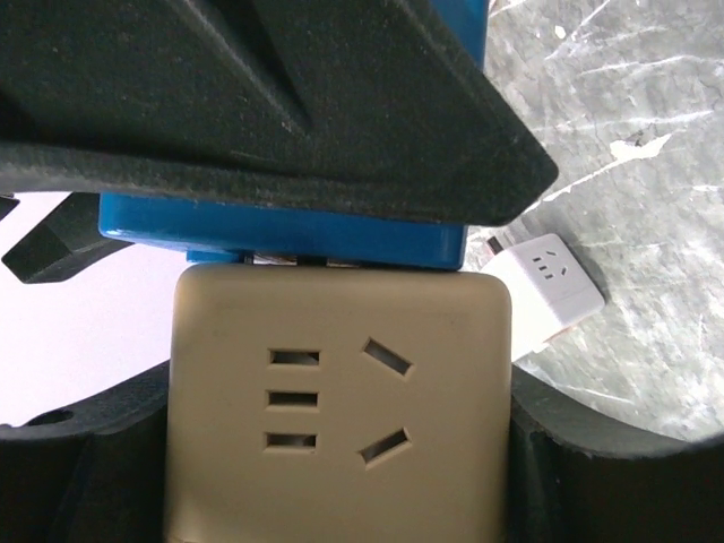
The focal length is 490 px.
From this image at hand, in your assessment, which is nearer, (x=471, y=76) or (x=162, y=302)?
(x=471, y=76)

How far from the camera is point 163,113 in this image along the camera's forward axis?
62 mm

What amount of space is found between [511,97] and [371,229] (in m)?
0.287

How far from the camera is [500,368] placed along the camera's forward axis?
0.258 ft

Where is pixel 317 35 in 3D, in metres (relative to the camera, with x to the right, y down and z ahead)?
(-0.006, -0.031, 0.064)

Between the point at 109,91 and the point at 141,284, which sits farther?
the point at 141,284

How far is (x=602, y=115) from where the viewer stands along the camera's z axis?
0.904ft

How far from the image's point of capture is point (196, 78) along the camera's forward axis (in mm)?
62

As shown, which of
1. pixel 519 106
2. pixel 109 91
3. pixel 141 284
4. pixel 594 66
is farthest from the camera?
pixel 141 284

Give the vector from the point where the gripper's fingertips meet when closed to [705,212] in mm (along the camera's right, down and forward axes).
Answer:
(178, -49, 94)

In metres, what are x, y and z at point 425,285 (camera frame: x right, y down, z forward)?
(0.010, 0.002, 0.077)

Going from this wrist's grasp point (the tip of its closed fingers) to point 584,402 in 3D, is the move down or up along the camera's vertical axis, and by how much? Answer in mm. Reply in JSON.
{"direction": "down", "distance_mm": 73}

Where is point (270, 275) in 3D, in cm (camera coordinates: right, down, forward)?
(-1.4, 0.1, 7.6)

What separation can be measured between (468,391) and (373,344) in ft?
0.055

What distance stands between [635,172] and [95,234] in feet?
0.872

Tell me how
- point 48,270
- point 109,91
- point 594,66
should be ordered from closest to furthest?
point 109,91 → point 48,270 → point 594,66

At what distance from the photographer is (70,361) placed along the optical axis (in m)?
0.617

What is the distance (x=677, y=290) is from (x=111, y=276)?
65.3 centimetres

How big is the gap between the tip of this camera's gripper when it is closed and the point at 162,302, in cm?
60.8

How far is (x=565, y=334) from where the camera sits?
0.337 metres

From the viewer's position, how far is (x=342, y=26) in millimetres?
64

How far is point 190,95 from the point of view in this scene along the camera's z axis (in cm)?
6.2

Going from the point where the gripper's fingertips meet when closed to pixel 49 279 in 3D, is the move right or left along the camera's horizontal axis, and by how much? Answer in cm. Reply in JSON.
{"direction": "left", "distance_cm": 8.9}

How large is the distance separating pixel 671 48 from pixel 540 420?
0.800ft

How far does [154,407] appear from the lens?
79mm
